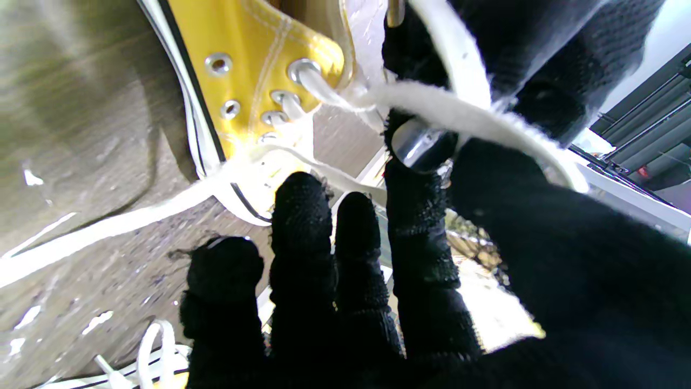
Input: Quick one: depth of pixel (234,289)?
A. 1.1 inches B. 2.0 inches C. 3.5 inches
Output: C
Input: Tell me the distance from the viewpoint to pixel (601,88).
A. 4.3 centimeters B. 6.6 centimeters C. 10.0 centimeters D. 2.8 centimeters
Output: C
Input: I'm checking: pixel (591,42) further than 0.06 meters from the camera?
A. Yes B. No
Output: A
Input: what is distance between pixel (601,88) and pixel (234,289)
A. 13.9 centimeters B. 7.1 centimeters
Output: A
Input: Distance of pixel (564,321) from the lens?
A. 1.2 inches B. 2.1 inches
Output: B
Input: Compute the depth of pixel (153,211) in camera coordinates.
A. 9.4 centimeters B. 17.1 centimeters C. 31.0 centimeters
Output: B
